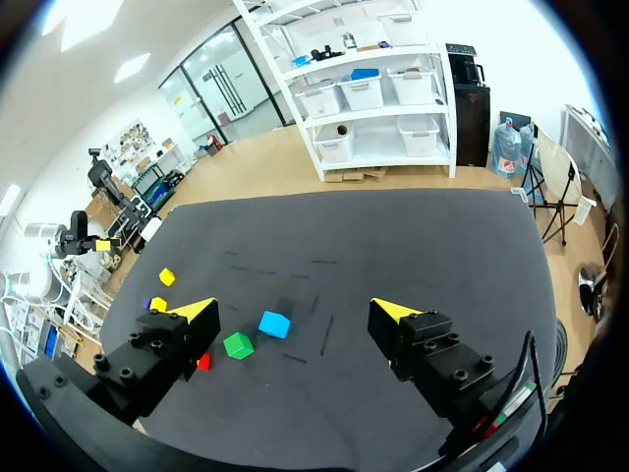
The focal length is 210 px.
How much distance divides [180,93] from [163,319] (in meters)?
5.238

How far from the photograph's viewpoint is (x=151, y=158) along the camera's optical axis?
12.072ft

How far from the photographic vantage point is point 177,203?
10.071ft

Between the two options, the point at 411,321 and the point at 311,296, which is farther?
the point at 311,296

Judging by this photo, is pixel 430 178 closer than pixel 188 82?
Yes

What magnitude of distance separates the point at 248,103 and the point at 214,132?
1.216m

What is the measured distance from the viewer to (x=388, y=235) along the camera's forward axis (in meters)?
0.323

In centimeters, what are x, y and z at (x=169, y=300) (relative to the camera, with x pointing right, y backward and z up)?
(-32.5, -41.8, -17.8)

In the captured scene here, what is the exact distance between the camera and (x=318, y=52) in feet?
3.923

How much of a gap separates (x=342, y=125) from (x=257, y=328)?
140.7 cm

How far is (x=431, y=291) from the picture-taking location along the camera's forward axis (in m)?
0.232

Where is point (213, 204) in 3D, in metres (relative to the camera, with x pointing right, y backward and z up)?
(-0.289, -0.648, 0.082)

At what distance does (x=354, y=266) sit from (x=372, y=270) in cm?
3.1

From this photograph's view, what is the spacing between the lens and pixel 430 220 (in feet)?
1.002

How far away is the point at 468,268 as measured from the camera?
0.224m

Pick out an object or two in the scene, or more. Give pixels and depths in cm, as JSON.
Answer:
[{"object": "green cube", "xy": [239, 345], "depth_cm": 25.5}]

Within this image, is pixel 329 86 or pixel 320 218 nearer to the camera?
pixel 320 218

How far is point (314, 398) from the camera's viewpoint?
7.69 inches
